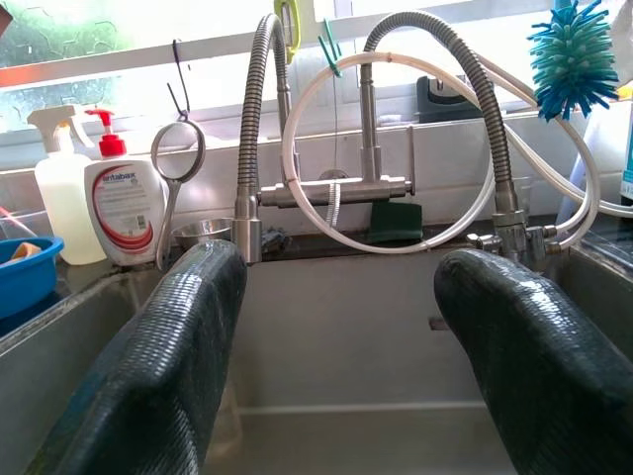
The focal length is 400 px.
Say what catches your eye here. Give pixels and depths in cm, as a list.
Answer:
- faucets (326, 187): 45.1 cm

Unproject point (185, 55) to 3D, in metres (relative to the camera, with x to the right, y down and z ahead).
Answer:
(-0.170, -0.225, 0.495)

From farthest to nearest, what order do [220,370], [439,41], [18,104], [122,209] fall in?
[18,104] > [122,209] > [439,41] > [220,370]

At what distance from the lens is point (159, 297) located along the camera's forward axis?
0.066 m

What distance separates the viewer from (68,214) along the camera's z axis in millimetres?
500

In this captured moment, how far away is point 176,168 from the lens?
1.643ft

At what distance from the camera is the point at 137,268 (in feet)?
1.619

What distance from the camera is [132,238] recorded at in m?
0.482

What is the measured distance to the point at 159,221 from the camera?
489 mm

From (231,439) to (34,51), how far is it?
25.02 inches

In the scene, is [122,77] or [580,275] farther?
[122,77]

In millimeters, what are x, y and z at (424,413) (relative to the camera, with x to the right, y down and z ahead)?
(135, 230, 507)

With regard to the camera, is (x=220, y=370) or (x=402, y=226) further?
(x=402, y=226)

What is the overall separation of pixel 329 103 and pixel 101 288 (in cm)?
34.7

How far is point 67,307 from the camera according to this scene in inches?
15.92

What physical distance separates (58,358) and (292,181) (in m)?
0.294

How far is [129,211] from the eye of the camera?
47.6 centimetres

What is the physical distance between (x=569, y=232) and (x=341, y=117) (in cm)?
27.9
